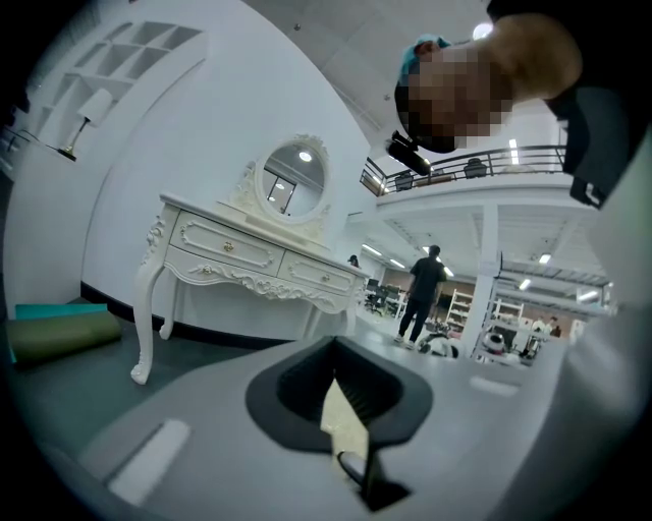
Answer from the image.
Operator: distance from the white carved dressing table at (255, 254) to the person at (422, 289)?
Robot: approx. 240.7 cm
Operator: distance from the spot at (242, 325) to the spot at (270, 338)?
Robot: approx. 23.4 cm
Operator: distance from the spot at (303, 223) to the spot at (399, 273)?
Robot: approx. 580.1 cm
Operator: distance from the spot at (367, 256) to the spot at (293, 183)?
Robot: approx. 508.4 cm
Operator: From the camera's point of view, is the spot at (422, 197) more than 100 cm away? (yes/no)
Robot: yes
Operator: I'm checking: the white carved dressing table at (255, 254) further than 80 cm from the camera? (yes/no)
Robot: no
